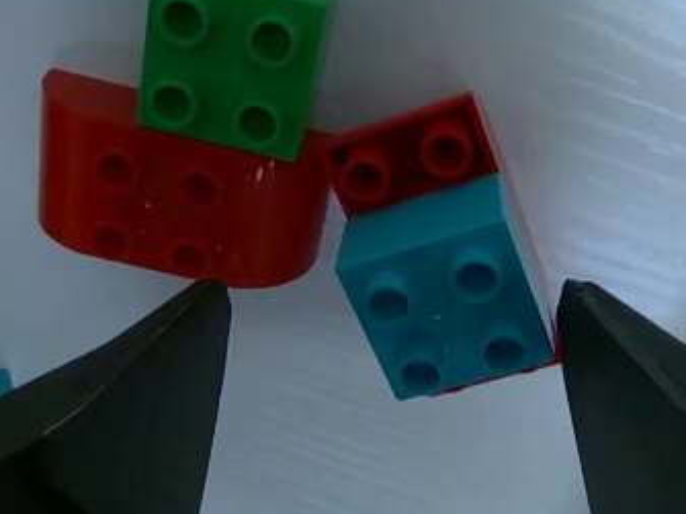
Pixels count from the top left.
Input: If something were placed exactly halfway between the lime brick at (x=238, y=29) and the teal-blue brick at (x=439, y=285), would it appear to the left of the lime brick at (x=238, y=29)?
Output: no
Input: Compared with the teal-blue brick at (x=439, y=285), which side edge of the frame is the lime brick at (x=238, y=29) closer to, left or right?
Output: left
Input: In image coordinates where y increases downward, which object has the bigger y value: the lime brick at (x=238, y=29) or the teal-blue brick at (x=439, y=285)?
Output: the teal-blue brick
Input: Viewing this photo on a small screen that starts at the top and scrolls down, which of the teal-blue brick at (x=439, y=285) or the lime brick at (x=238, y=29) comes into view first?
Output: the lime brick
